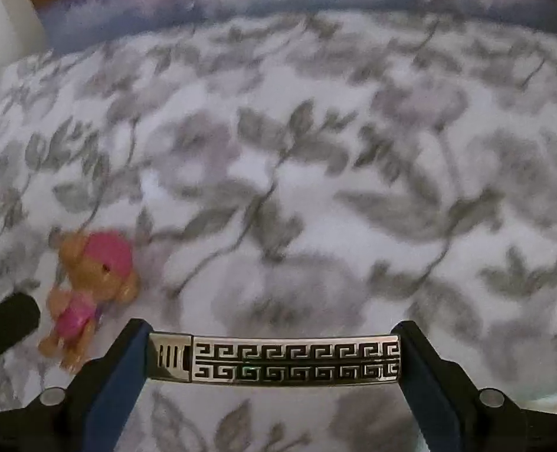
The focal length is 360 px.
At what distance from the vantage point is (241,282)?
19.1 centimetres

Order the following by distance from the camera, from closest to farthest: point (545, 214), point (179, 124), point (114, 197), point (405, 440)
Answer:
point (405, 440), point (545, 214), point (114, 197), point (179, 124)

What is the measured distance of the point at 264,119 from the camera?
9.42 inches

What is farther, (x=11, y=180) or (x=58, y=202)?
(x=11, y=180)

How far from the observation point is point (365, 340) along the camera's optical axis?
0.346ft

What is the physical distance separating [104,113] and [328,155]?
0.194 m

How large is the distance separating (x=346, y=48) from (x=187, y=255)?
20.1 centimetres

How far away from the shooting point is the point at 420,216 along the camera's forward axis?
0.193 metres

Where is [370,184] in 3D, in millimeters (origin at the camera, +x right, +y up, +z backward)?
(54, 24, -207)

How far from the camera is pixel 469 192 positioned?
0.638ft

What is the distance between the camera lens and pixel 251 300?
187 mm

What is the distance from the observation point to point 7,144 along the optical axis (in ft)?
0.947

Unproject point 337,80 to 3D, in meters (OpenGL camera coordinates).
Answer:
(0.043, 0.106, -0.247)

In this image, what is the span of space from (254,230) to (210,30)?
0.217m

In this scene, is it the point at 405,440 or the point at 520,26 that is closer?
the point at 405,440

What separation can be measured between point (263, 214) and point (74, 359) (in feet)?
0.446

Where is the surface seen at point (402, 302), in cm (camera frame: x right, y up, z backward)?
(6.3, -3.9, -17.5)

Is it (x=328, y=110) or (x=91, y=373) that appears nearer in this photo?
(x=91, y=373)

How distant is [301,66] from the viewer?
0.851 ft

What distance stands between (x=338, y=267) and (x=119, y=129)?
0.650 feet

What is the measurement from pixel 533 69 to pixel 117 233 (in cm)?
35.0

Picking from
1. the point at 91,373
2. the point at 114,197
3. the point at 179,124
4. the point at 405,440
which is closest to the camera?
the point at 91,373

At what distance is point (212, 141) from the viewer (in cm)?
23.8
